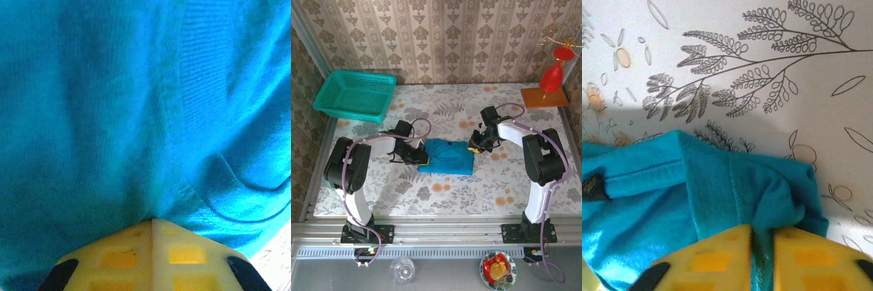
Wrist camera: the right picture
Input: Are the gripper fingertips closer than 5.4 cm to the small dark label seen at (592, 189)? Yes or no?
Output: No.
